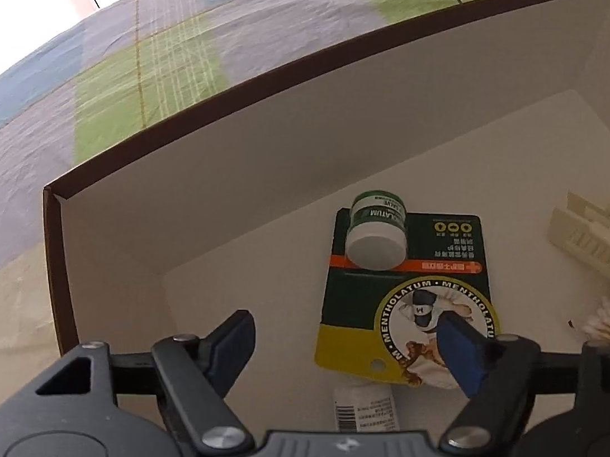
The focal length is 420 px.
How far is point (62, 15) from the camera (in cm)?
118.4
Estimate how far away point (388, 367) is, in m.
0.185
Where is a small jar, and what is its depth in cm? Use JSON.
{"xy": [376, 237], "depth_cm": 21.1}
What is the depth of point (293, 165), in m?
0.218
